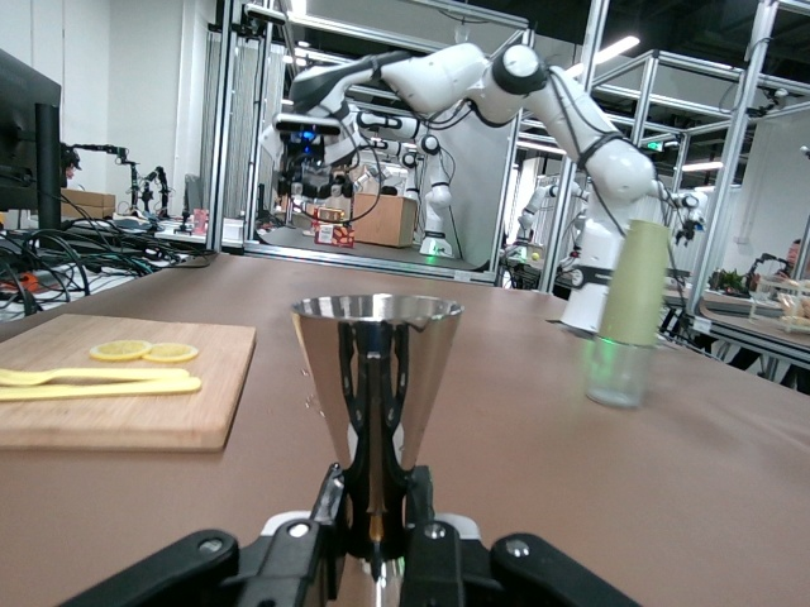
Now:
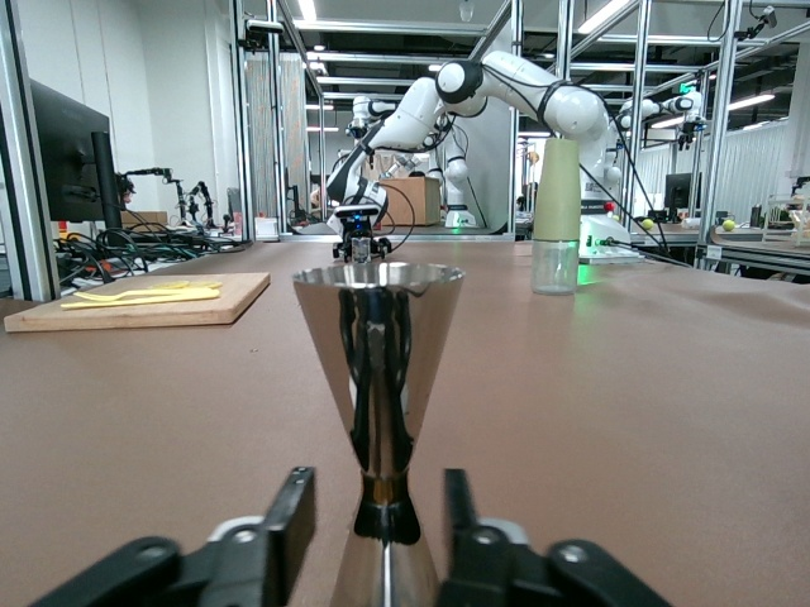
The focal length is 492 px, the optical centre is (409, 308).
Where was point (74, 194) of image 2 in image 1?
[2, 176]
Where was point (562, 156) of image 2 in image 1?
[651, 244]
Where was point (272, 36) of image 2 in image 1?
[270, 25]
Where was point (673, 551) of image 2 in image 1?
out of view
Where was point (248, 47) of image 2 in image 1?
[242, 33]
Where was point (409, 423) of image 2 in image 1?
moved
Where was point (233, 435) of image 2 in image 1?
out of view
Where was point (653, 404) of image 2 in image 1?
out of view
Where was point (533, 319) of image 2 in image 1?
[633, 471]
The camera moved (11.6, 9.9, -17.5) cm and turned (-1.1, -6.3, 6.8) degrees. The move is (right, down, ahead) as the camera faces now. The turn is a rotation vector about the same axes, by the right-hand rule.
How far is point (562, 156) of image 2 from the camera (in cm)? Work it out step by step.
In image 1: (651, 244)
Lens distortion: small
Without the rotation = (651, 244) rotated by (1.1, 6.3, -6.8) degrees = (712, 197)
Disparity in x = 712 - 562 = 150 px
Pixels from centre = 712 - 409 = 303 px
Depth = (focal length * move right - pixels from centre * move ahead) / disparity = (492 * 11.6 - 303 * (-17.5)) / 150 = (5707.2 - (-5302.5)) / 150 = 11009.7 / 150 = 73.4 cm
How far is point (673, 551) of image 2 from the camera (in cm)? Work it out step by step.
In image 1: out of view, so can't triangulate
Depth by eye: about 19.1 cm
